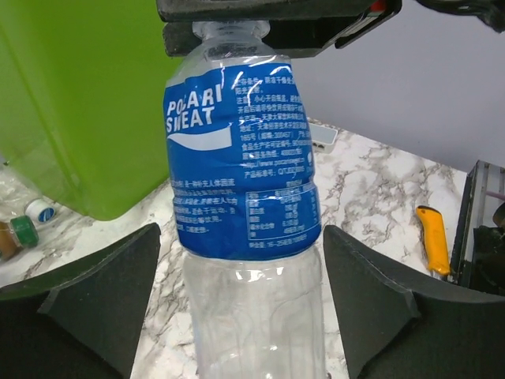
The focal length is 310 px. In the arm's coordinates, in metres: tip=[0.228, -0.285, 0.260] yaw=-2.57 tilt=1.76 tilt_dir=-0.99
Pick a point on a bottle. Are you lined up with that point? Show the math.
Bottle: at (239, 146)
Where the gripper would land, going straight down: (241, 232)
Offset right in the image ≈ -0.002 m
Offset up in the image ≈ -0.011 m (measured in the arm's xy plane; from this camera angle, the point appears above the landing spot)
Image right, in the arm's axes = (cos(yaw), sin(yaw)) = (cos(-2.57), sin(-2.57)) = (-0.841, -0.541)
Image up, in the arm's axes = (-sin(yaw), cos(yaw)) = (0.541, -0.841)
Move = offset right × image right + offset up × image up = -0.002 × (-0.841, -0.541) + (-0.011) × (0.541, -0.841) = (-0.004, 0.010) m
Goal = tip + move = (0.228, -0.285) + (-0.004, 0.010) = (0.224, -0.275) m
Distance to move = √((-0.004)² + 0.010²) = 0.011 m
Lined up (within 0.02 m)? 0.011 < 0.02, so yes
